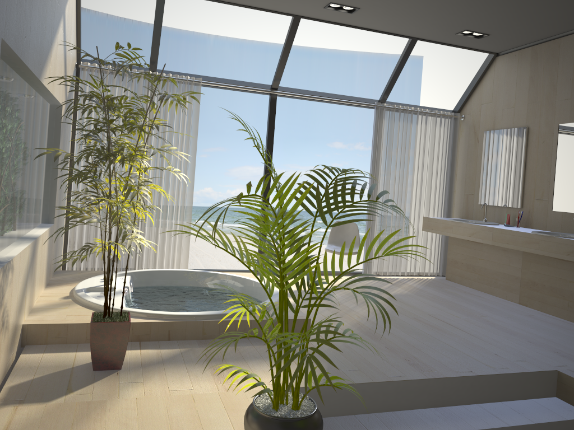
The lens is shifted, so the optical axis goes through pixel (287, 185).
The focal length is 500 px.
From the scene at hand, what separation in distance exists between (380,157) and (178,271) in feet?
8.99

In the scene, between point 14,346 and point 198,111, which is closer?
point 14,346

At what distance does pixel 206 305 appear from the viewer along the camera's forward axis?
4.03m

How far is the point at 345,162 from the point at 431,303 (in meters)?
11.7

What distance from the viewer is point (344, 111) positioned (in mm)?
16308

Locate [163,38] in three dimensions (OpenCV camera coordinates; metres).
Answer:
(-3.75, -4.46, 15.12)

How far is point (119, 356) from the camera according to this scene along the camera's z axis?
2.65 meters

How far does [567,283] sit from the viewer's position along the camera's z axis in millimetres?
4551

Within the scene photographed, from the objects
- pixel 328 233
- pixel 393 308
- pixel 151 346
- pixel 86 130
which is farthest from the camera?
pixel 328 233

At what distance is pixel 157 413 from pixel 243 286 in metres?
2.37

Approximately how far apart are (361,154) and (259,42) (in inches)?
193

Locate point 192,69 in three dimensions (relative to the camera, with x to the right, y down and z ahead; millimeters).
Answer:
(-2942, -3604, 15456)

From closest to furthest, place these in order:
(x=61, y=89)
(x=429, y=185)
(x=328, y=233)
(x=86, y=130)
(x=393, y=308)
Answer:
(x=393, y=308)
(x=86, y=130)
(x=61, y=89)
(x=429, y=185)
(x=328, y=233)

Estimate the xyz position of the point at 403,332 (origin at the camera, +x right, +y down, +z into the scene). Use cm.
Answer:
(88, 112, 375)

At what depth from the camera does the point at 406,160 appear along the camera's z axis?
6.09m

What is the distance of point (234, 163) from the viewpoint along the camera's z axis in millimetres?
15897

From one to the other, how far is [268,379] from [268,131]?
133 inches

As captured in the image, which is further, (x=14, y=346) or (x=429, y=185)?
(x=429, y=185)

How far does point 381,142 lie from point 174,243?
268 cm

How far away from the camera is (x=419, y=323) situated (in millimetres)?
4053

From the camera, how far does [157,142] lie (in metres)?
5.11

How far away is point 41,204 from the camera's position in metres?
3.64

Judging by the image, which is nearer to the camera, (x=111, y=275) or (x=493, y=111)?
(x=111, y=275)
